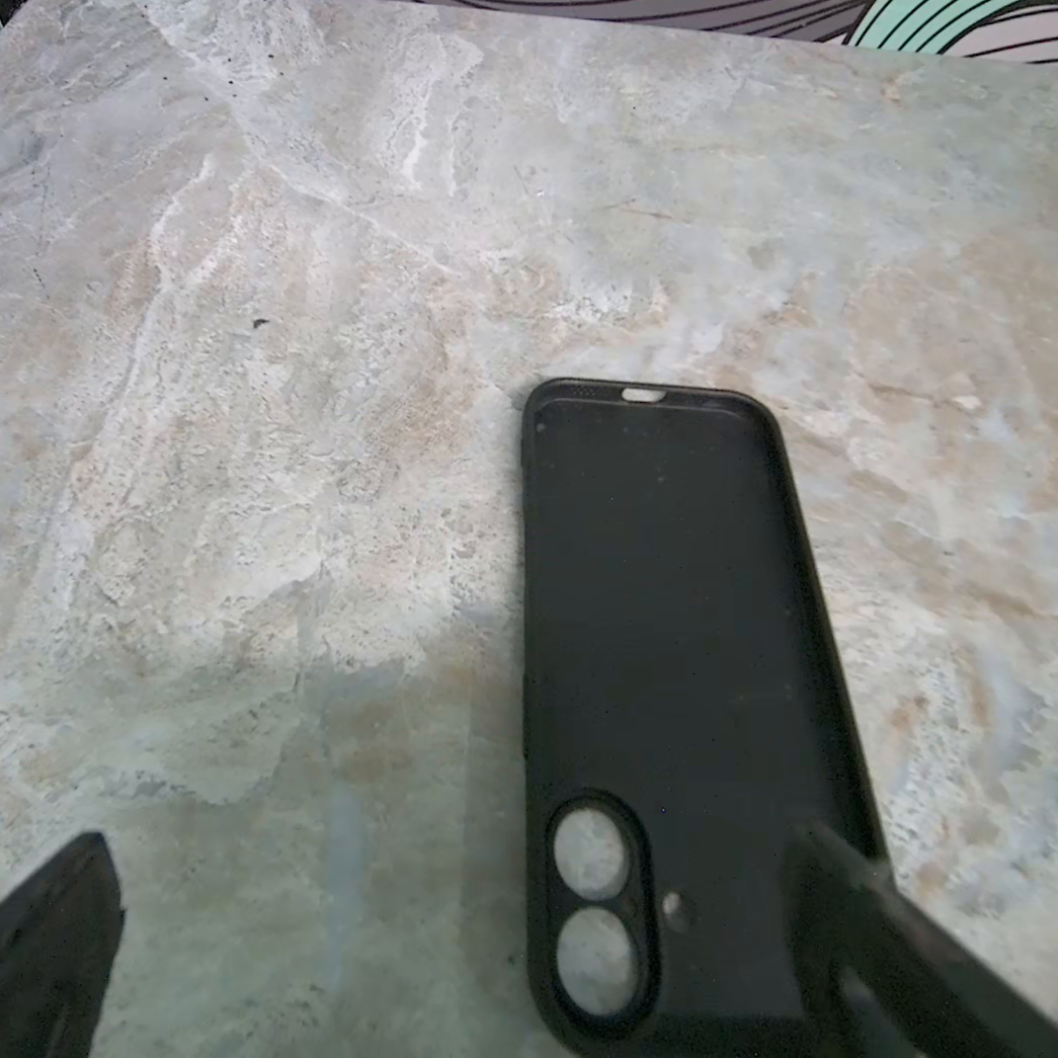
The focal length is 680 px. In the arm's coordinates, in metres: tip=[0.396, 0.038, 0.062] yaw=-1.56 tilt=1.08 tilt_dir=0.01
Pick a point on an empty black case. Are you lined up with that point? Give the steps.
Empty black case: pixel (665, 664)
Where the gripper would land, going straight down: (438, 904)
Offset right in the picture ≈ 0.055 m
Offset up in the picture ≈ 0.046 m
Picture right, in the arm's axes = (cos(yaw), sin(yaw)) = (cos(-1.56), sin(-1.56)) = (0.011, -1.000)
Picture up, in the arm's axes = (-sin(yaw), cos(yaw)) = (1.000, 0.011)
Move = offset right × picture right + offset up × picture up = 0.055 × (0.011, -1.000) + 0.046 × (1.000, 0.011) = (0.047, -0.054) m
Target = tip + move = (0.396, 0.038) + (0.047, -0.054) = (0.443, -0.016) m
Length of the move = √(0.047² + (-0.054)²) = 0.072 m
Lined up (within 0.02 m)? 0.072 ≥ 0.02, so no
